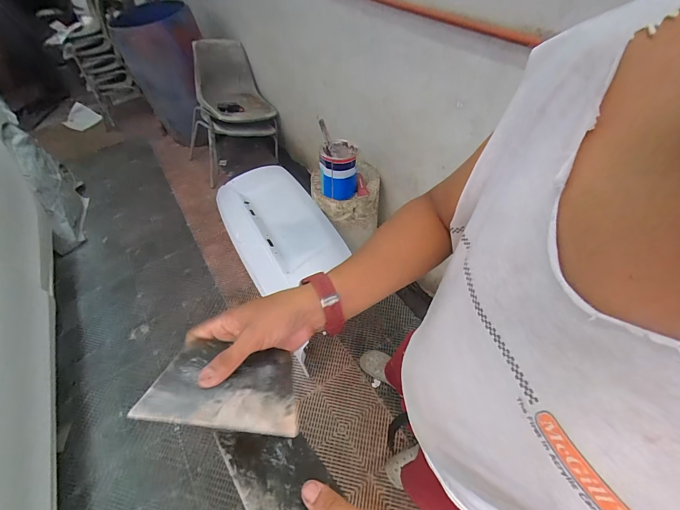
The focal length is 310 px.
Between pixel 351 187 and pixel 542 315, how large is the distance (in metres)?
1.189

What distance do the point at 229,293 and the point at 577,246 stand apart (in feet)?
6.016

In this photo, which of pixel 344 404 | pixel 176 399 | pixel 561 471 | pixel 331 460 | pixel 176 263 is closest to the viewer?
pixel 561 471

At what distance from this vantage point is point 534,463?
0.805ft

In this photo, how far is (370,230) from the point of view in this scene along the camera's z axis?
5.078 feet

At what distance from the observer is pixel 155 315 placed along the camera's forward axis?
1.747 meters

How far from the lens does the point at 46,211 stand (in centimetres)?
175.5

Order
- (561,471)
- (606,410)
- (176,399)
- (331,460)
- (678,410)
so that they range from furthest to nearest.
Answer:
(331,460) > (176,399) > (561,471) > (606,410) > (678,410)

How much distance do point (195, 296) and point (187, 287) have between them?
0.071m

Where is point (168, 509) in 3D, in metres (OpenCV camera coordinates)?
(-0.632, 0.940, 1.148)

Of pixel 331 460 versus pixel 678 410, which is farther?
pixel 331 460

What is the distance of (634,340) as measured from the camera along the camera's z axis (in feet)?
0.574

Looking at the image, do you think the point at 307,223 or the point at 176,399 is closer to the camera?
the point at 176,399

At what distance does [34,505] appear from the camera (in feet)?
4.042

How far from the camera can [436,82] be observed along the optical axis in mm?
903

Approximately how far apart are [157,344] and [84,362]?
31.6 centimetres

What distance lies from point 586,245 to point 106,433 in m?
1.960

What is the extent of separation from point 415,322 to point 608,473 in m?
1.452

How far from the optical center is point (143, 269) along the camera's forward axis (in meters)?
1.847

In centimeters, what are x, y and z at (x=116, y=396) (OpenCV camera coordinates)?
(-108.4, 68.6, 150.5)

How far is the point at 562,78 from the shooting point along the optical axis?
9.11 inches

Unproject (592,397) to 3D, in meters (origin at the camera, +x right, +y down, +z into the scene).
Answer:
(0.160, 0.090, 0.197)

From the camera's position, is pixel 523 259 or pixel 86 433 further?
pixel 86 433
